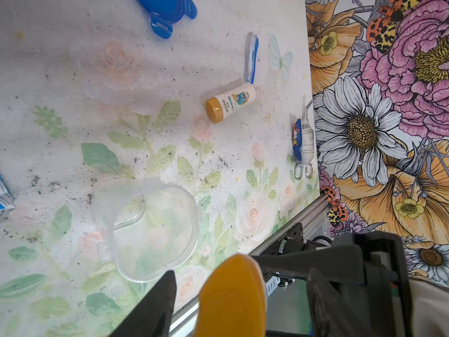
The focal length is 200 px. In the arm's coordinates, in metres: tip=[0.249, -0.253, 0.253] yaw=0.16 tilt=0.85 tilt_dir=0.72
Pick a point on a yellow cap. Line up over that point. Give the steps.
Yellow cap: pixel (231, 319)
Spot straight below the gripper: (119, 202)
Error right in the image ≈ -0.023 m, ignoring height (the point only appears right of the landing spot because of the viewpoint)
Error up in the image ≈ 0.006 m, ignoring height (the point only appears below the landing spot because of the viewpoint)
Image right, in the arm's axes = (cos(yaw), sin(yaw)) = (cos(0.16), sin(0.16)) = (0.987, 0.159)
Image up, in the arm's axes = (-sin(yaw), cos(yaw)) = (-0.159, 0.987)
Move = error right * image right + error up * image up = -0.023 * (0.987, 0.159) + 0.006 * (-0.159, 0.987) = (-0.024, 0.002) m
New position = tip + move = (0.249, -0.253) + (-0.024, 0.002) = (0.225, -0.251) m
Length of the move = sqrt((-0.024)^2 + 0.002^2) = 0.024 m
Lined up to begin with (within 0.02 m)? 0.024 >= 0.02, so no
